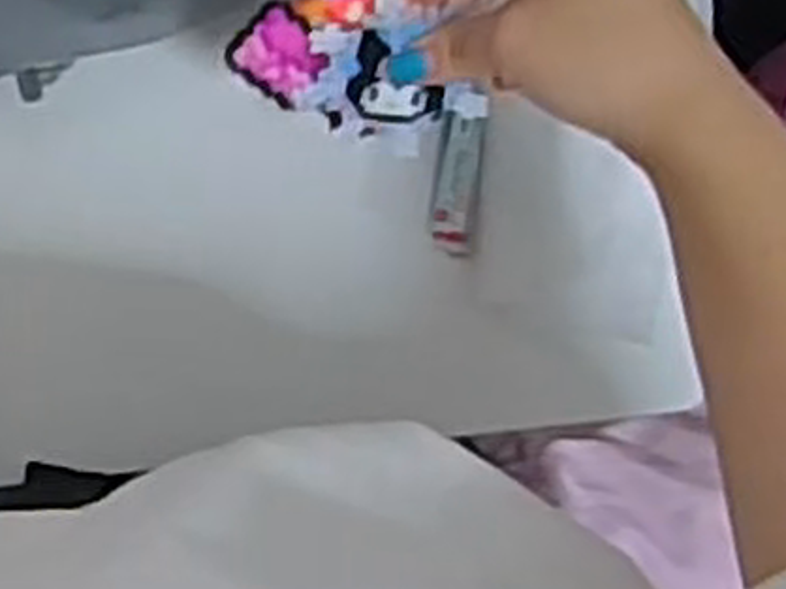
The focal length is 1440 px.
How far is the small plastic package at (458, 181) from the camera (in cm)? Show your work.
Edges: (466, 85), (449, 254)
Actual size ≈ 7.0 cm
Size in pixels = √((466 − 449)² + (254 − 85)²) = 170 px
Depth = focal length × actual size / size in pixels = 1440 × 7.0 / 170 = 59.3 cm
